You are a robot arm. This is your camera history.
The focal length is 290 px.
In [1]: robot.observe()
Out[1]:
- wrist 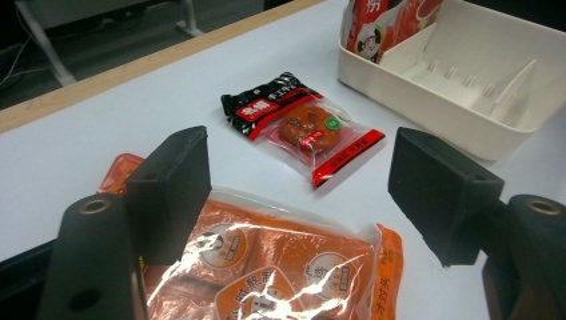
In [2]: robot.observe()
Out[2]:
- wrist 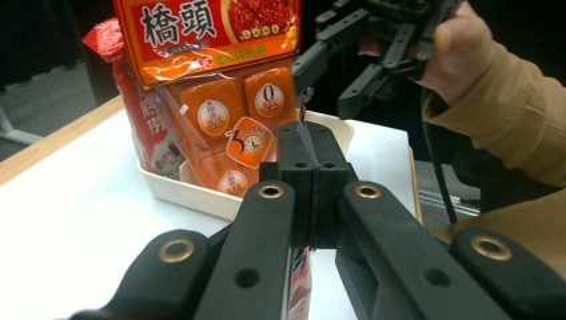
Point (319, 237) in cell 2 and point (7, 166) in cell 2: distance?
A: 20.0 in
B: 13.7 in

A: 20.0 in

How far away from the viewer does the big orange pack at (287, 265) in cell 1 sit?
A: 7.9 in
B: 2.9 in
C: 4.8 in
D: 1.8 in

A: 7.9 in

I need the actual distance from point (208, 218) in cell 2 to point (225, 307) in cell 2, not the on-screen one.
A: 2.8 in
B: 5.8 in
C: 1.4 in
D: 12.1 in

D: 12.1 in

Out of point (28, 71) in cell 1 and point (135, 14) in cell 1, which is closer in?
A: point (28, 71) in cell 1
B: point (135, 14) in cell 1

A: point (28, 71) in cell 1

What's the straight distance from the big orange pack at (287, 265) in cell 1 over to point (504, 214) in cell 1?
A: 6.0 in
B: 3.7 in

A: 6.0 in

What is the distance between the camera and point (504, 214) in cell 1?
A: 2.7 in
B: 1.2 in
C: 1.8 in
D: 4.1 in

A: 2.7 in

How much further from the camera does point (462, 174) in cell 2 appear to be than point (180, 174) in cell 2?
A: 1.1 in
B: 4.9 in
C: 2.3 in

B: 4.9 in

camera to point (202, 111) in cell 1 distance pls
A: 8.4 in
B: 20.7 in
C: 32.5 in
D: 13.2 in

D: 13.2 in

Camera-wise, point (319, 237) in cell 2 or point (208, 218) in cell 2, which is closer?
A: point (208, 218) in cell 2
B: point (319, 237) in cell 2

B: point (319, 237) in cell 2

